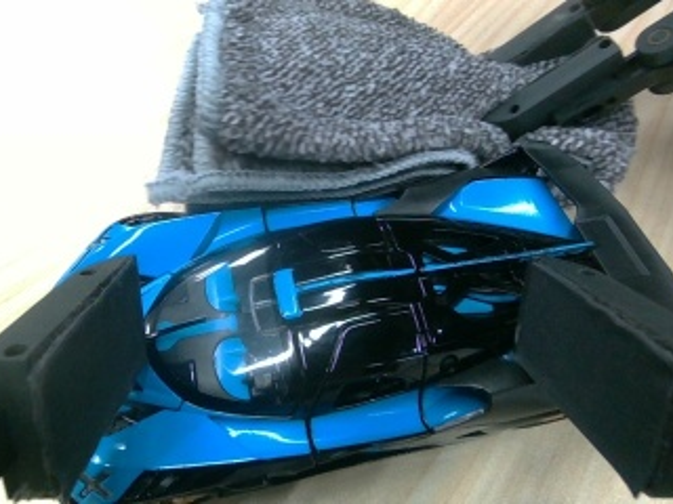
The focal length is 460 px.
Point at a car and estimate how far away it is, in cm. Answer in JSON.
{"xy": [331, 307], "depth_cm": 9.4}
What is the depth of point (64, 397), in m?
0.063
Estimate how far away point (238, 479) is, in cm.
8.7
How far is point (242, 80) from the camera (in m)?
0.117
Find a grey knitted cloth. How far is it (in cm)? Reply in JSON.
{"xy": [333, 99], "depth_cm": 12.4}
